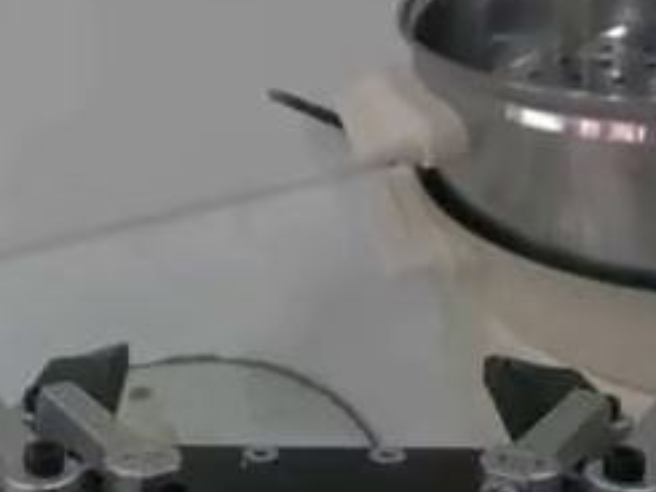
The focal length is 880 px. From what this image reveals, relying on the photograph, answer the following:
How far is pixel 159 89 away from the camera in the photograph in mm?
668

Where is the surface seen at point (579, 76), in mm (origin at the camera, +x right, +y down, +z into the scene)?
(135, -92, 481)

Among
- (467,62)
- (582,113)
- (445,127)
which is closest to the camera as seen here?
(582,113)

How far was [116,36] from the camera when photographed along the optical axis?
0.641 metres

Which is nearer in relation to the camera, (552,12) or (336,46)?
(552,12)

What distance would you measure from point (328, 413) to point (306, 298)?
0.112 metres

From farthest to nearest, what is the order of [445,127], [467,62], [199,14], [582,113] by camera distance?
[199,14], [467,62], [445,127], [582,113]

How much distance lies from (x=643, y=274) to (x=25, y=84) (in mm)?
492

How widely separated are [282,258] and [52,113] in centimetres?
21.2

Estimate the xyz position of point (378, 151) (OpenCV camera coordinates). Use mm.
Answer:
(20, -39, 356)

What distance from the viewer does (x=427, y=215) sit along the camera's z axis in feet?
1.292

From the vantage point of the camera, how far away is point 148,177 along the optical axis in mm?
703

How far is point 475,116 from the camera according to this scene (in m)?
0.335

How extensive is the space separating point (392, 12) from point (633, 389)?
398mm

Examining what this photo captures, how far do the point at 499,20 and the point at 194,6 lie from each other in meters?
0.261

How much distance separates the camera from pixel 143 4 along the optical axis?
2.075ft

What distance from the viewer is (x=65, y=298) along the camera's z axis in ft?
2.125

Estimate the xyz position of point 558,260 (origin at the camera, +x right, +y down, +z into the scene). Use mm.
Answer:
(85, 5, 336)

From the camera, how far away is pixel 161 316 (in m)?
0.607

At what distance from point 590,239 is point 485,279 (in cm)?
6.2

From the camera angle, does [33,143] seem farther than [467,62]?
Yes

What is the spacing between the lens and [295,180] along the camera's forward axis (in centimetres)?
72.5
